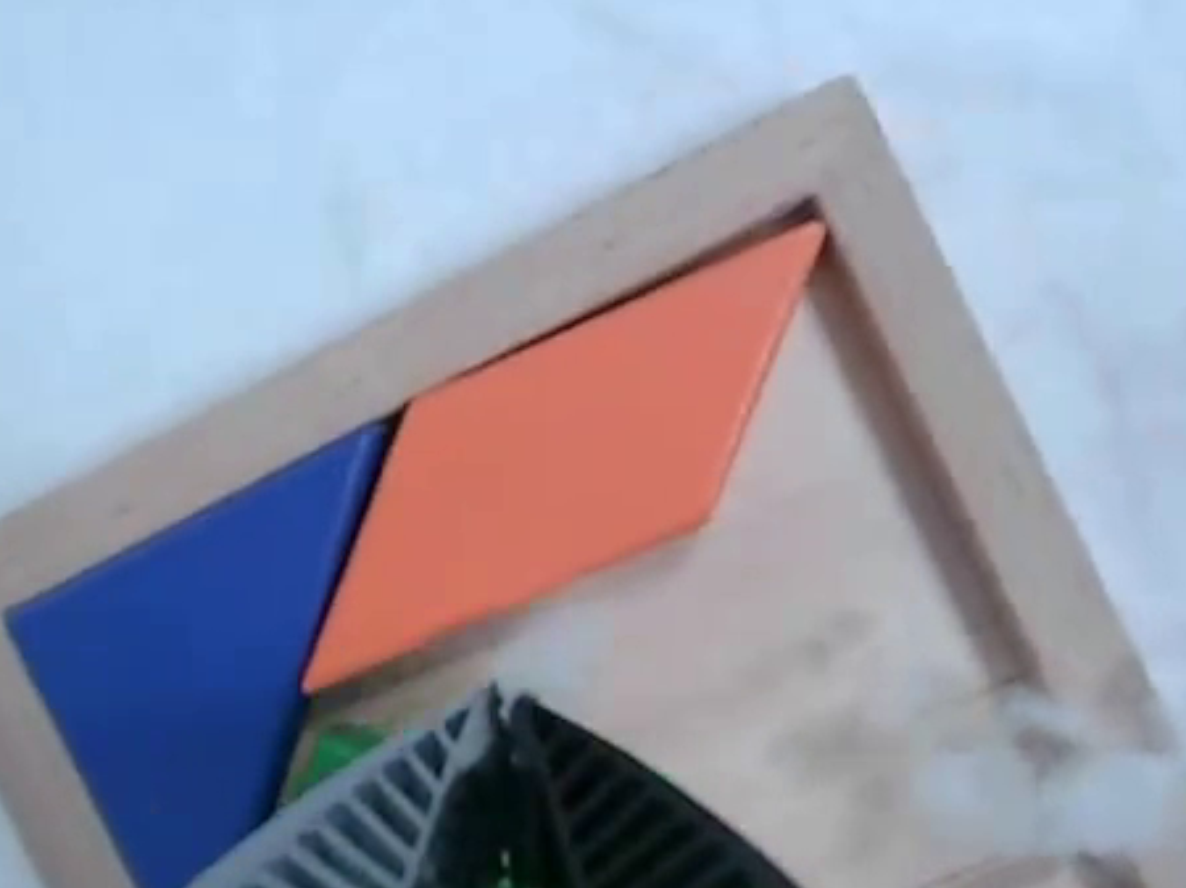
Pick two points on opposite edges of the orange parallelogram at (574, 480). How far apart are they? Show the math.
Actual size: about 2.8 cm
Edges: (515, 352), (613, 565)
Size in the image = sqrt((613 - 515)^2 + (565 - 352)^2) = 234 px
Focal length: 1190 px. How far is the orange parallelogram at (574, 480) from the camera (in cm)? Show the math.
Distance = focal length * actual size / size in the image = 1190 * 2.8 / 234 = 14.2 cm
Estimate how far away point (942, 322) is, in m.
0.14
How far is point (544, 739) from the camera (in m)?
0.12
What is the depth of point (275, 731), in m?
0.14
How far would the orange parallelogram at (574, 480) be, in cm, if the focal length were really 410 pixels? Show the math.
Distance = focal length * actual size / size in the image = 410 * 2.8 / 234 = 4.9 cm
